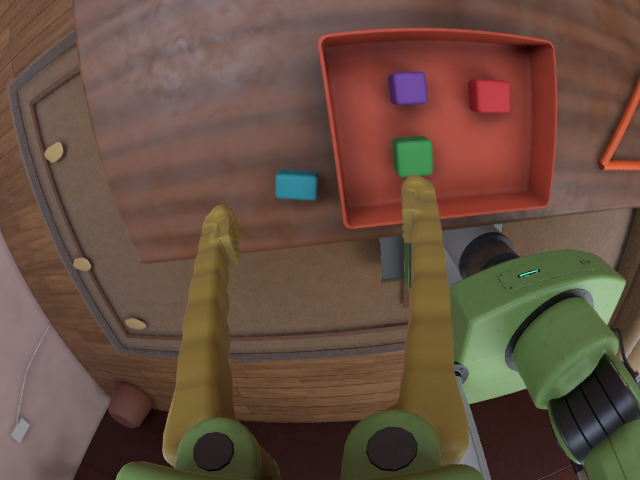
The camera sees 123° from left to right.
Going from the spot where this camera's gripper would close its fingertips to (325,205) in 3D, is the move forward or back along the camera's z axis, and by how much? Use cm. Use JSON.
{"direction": "forward", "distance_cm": 19.1}

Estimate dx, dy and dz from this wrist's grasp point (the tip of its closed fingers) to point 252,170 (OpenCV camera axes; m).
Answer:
(-0.080, -0.065, 0.173)

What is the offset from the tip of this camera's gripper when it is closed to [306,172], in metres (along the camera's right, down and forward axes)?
(-0.014, -0.058, 0.160)

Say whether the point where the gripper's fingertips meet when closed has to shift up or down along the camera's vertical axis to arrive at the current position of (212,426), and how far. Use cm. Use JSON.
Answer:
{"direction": "down", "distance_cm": 5.9}

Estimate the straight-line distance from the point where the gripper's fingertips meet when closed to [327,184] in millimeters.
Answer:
184

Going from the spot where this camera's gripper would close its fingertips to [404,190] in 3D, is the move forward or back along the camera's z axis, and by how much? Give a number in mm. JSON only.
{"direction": "back", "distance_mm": 21}

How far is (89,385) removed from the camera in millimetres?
2039

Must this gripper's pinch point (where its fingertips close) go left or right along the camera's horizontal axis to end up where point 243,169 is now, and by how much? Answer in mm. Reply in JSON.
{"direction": "left", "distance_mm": 91}

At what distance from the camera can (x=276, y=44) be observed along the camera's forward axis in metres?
0.27

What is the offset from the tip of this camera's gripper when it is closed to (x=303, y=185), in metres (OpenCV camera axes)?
(-0.017, -0.041, 0.153)

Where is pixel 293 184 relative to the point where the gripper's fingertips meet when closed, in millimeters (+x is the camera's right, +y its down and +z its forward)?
(-28, -43, 153)

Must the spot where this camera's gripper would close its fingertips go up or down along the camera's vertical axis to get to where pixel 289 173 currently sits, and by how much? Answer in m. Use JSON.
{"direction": "up", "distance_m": 0.055}

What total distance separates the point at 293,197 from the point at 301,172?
30mm

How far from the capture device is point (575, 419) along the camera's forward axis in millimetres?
240

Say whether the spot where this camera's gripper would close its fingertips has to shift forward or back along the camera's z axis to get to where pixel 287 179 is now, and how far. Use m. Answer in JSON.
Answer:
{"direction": "forward", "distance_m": 0.150}

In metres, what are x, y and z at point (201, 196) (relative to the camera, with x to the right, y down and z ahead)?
(-0.154, -0.057, 0.363)

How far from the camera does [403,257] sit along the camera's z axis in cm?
109.1

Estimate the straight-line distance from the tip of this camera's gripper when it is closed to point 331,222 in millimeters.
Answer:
202

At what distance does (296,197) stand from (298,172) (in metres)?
0.03

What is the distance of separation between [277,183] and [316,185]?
44mm
